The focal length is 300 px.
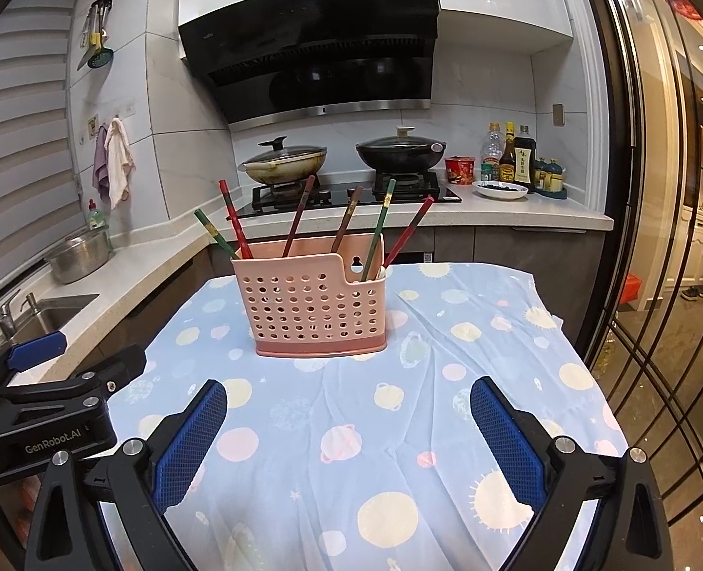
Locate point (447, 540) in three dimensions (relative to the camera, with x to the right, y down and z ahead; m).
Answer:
(0.079, 0.204, 0.169)

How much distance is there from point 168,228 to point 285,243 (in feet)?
2.29

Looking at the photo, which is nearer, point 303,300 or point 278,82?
point 303,300

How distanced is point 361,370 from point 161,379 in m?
0.29

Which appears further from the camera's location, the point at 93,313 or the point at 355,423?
the point at 93,313

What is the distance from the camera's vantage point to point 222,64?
800 mm

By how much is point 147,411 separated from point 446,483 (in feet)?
1.19

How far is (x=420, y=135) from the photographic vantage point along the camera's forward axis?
1181 mm

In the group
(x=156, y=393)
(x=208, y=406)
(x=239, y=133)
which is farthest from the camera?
(x=239, y=133)

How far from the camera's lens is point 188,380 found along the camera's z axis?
1.177ft

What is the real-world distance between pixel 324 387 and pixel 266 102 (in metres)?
1.19

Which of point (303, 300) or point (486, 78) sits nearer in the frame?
point (303, 300)

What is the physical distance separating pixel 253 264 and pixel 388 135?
1098mm

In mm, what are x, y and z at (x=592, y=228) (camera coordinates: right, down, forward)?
(760, -191, 720)

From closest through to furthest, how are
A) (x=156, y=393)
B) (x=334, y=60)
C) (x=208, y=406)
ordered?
1. (x=208, y=406)
2. (x=156, y=393)
3. (x=334, y=60)

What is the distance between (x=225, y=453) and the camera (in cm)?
26.1

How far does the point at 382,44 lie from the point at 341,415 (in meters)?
1.11

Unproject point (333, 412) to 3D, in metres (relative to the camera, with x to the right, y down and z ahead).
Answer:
(-0.020, 0.138, 0.309)

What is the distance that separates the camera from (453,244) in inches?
32.09

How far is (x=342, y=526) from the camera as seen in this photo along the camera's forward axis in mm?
192

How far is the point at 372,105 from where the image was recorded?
1093 mm

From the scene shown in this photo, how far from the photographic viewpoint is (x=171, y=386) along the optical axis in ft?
1.14

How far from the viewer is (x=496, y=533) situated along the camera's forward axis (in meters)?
0.16
